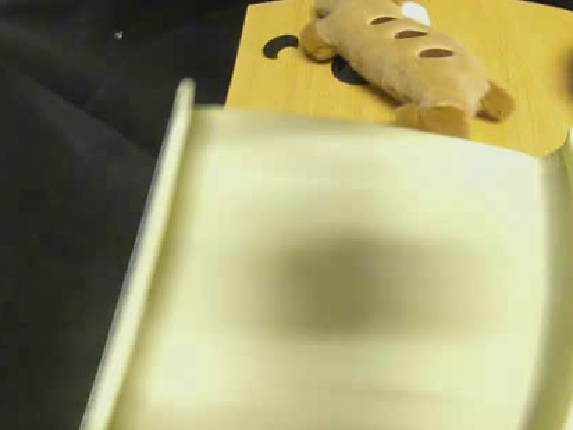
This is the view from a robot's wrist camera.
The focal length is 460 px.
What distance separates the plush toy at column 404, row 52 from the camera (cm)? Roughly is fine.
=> approx. 39 centimeters
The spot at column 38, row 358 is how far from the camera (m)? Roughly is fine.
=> approx. 0.63 meters
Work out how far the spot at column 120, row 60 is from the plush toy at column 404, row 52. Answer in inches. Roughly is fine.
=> approx. 21 inches
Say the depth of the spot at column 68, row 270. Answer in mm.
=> approx. 691 millimeters
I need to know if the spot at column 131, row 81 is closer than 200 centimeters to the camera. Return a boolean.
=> true
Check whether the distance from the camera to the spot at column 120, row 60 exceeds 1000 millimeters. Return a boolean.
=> false
